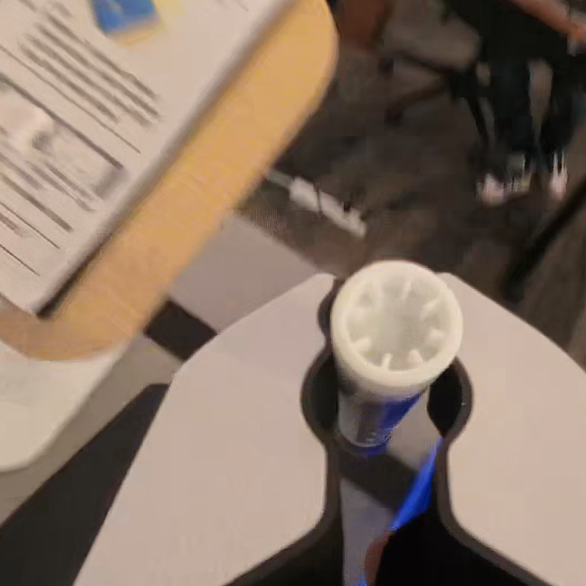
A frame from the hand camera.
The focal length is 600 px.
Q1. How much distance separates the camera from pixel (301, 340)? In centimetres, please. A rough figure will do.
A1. 11 centimetres

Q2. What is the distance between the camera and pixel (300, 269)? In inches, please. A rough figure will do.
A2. 25 inches

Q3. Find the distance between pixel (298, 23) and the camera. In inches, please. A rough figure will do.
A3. 12 inches

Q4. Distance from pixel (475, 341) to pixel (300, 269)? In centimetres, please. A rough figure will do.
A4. 53 centimetres

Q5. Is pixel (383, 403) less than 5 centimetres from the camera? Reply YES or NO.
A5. NO

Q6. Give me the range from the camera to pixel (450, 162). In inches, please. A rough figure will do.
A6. 93 inches

